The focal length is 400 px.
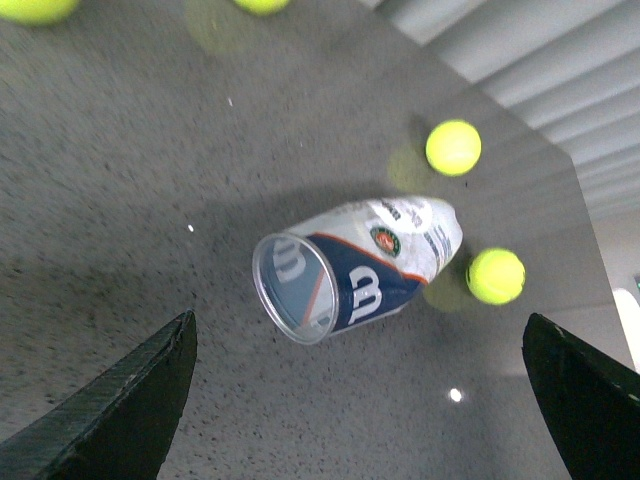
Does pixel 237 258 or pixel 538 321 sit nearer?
pixel 538 321

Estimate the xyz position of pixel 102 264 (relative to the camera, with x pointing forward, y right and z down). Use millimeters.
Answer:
(224, -123, 10)

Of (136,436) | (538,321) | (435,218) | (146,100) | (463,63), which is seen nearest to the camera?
(136,436)

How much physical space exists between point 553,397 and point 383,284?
0.182m

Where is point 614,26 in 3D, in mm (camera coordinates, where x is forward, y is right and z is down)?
(602, 448, -333)

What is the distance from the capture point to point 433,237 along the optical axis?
13.22 inches

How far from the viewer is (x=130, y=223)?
24.2 centimetres

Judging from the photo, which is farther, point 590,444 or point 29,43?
point 29,43

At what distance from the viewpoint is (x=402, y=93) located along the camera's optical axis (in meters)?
0.545

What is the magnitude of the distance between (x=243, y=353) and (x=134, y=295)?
0.260 ft

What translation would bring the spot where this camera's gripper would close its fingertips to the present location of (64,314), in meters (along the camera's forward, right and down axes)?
(0.103, -0.141, 0.014)

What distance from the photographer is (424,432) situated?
1.191 ft

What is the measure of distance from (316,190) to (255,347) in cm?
15.5

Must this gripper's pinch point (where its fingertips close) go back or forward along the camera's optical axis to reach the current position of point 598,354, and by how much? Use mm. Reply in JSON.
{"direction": "back", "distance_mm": 18}

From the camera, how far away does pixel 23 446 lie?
0.059 m

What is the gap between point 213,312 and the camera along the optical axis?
0.261 meters

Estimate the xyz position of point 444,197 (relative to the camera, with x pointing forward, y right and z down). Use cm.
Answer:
(52.3, 16.4, -6.4)

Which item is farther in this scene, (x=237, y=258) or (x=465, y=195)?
(x=465, y=195)

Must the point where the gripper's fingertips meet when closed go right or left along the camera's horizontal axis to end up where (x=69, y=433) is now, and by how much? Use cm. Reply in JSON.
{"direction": "left", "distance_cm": 4.8}

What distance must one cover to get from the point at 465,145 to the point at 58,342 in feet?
1.448

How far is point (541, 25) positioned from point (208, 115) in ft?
1.838

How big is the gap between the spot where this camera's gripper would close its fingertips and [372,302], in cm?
16.3

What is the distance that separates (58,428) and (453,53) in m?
0.729

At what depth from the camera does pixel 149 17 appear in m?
0.299

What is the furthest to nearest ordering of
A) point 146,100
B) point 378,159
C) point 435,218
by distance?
point 378,159 > point 435,218 > point 146,100

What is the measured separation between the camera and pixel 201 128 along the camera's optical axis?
300mm

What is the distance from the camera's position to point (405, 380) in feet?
1.203
